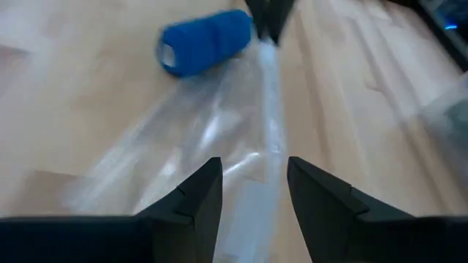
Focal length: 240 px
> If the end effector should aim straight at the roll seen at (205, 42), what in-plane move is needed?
Left: 4 centimetres, up: 6 centimetres.
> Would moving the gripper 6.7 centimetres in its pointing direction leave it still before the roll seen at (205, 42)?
Yep.
